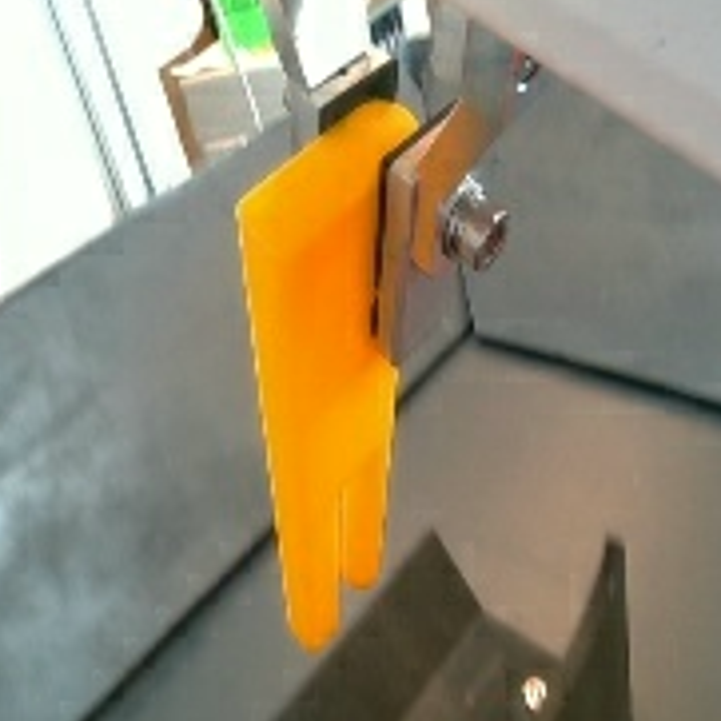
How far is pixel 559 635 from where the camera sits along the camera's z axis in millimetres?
298

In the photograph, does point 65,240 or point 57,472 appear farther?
point 65,240

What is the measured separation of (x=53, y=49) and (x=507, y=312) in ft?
1.282

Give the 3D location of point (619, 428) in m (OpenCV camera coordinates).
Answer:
(0.160, 0.032, 0.389)

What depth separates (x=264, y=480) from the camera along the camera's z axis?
413mm

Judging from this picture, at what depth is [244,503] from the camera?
403 millimetres

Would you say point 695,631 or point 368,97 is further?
point 695,631

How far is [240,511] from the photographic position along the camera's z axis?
400 millimetres

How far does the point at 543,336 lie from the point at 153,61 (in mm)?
375

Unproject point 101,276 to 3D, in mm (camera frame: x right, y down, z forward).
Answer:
(-180, -43, 429)

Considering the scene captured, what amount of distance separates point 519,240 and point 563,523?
0.645ft

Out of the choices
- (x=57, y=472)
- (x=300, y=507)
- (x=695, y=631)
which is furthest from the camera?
(x=57, y=472)

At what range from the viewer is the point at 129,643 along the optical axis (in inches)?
13.80

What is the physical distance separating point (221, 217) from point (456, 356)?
0.199 metres

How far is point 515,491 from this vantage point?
375mm

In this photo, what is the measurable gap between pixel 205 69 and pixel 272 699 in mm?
1037

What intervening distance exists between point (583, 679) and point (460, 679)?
0.080m

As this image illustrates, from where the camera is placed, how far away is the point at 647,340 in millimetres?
408

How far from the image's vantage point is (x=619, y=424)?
1.283 ft

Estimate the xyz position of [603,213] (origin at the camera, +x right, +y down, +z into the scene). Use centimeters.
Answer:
(16.8, -7.6, 44.5)

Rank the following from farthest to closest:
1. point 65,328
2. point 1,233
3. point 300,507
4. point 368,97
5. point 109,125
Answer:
point 109,125 → point 1,233 → point 65,328 → point 300,507 → point 368,97

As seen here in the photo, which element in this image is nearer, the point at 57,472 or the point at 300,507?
the point at 300,507

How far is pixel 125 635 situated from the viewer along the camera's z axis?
0.352 m
